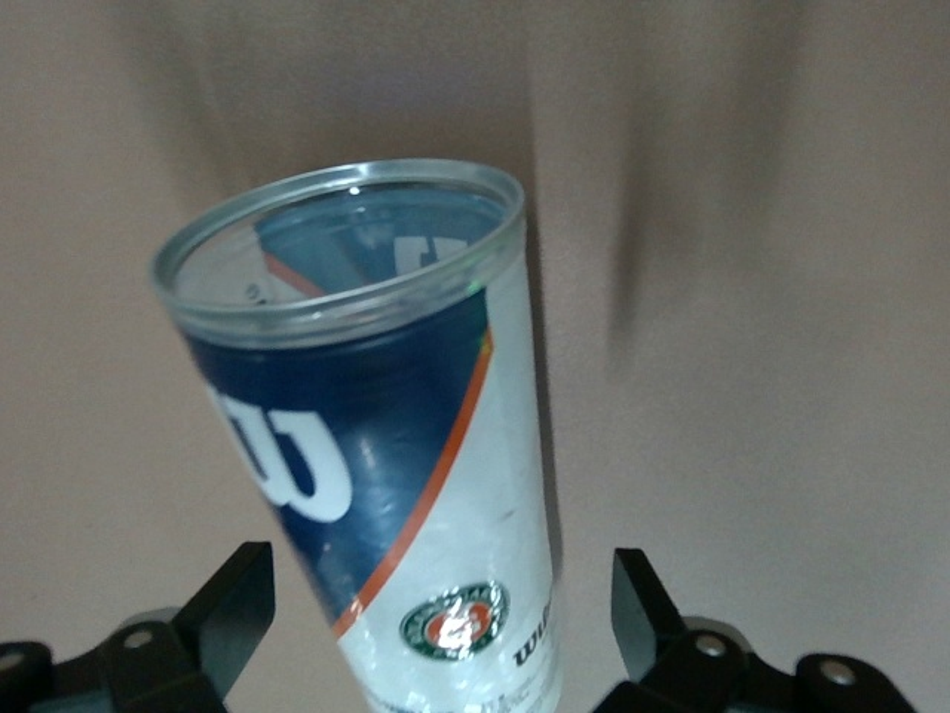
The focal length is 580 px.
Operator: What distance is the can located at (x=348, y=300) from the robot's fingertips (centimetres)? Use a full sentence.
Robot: Right now, the can located at (x=348, y=300) is 10.5cm from the gripper tips.
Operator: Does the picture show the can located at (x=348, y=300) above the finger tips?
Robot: Yes.
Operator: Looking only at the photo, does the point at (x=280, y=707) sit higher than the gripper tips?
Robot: No.
